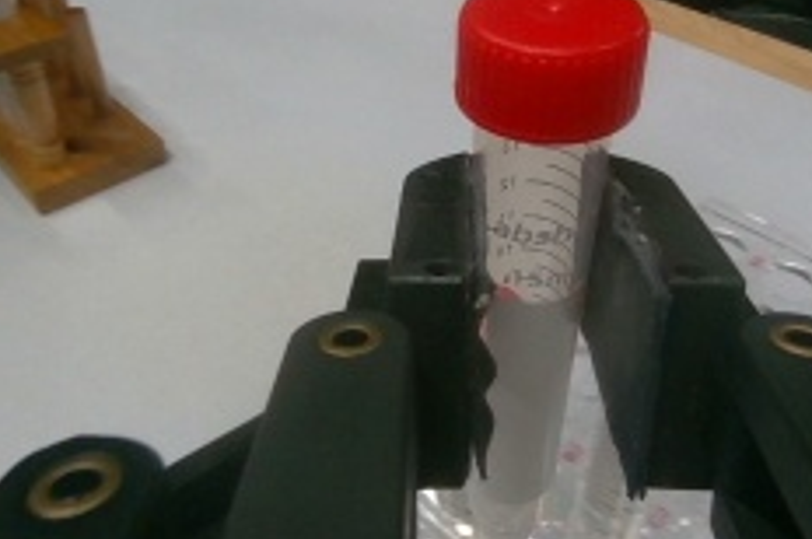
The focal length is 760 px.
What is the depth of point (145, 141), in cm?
39.0
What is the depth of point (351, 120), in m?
0.436
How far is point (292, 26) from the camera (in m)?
0.536
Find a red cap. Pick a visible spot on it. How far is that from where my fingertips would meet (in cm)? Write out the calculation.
Where the fingertips would meet: at (517, 225), depth ≈ 11.2 cm
Red cap: at (554, 29), depth ≈ 6.5 cm
Ahead = object depth − fingertip depth = 6.5 − 11.2 = -4.7 cm
Right of the fingertips ≈ 0.0 cm
Down from the fingertips ≈ -2.0 cm
Total distance = √(ahead² + right² + down²) = √((-4.7)² + 0.0² + (-2.0)²) = 5.1 cm
